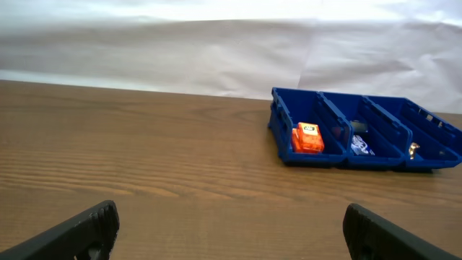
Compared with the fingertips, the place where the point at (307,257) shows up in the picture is lower.
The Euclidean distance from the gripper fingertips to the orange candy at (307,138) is 0.328 m.
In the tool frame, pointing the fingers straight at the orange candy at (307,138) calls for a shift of 0.118 m to the right and 0.113 m down.
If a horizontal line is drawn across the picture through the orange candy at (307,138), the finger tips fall below it.
